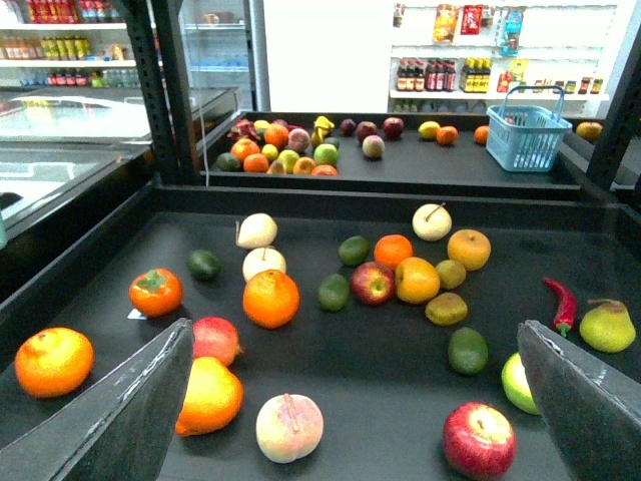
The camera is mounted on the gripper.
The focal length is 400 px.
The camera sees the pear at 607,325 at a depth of 62.3 centimetres.
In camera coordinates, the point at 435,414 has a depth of 54.4 centimetres.
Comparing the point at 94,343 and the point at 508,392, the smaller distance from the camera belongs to the point at 508,392.
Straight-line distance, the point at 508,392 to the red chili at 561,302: 25.6 centimetres.
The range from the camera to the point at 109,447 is 6.7 centimetres.
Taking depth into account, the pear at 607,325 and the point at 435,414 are 32.3 centimetres apart.
